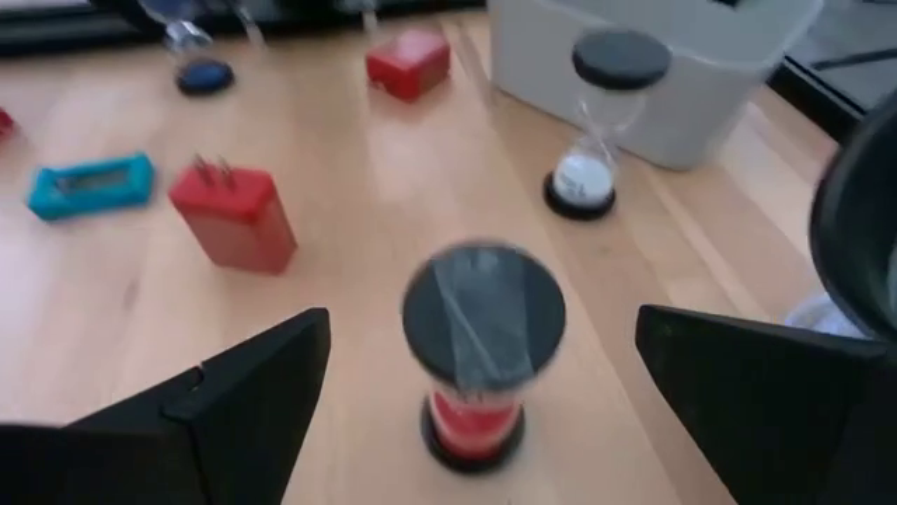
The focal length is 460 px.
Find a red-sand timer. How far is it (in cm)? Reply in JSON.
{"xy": [484, 320], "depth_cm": 12.6}
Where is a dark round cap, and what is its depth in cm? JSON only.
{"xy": [621, 58], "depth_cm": 21.7}
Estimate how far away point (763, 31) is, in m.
0.334
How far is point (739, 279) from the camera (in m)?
0.257
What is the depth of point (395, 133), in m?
0.339
